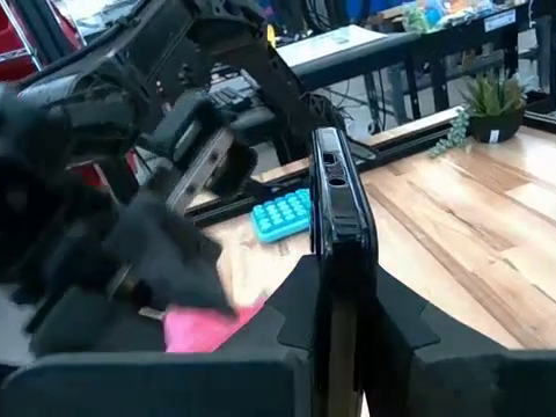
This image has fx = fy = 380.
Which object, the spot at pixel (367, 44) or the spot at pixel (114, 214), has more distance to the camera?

spot at pixel (367, 44)

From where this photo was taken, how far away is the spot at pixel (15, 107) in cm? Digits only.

15.1

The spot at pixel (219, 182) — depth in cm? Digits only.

20.8

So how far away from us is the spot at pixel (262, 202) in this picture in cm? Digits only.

72.5

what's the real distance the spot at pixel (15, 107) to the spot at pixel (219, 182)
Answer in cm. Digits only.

9.3

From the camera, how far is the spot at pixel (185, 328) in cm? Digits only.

14.9

